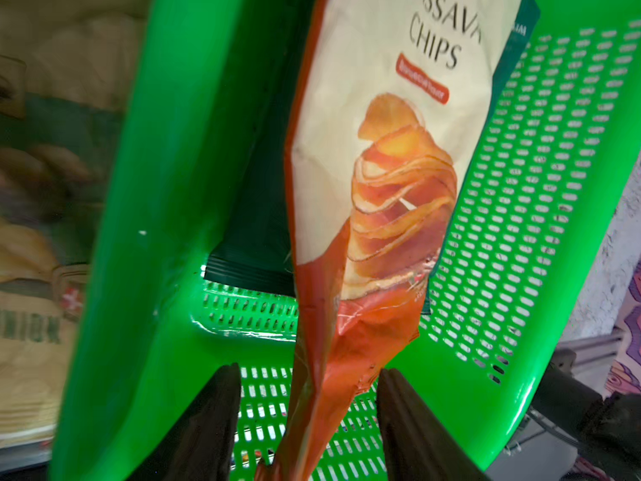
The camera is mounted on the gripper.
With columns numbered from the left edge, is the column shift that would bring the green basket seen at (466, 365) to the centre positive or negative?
Negative.
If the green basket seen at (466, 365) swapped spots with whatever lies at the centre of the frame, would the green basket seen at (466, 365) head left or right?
Left.
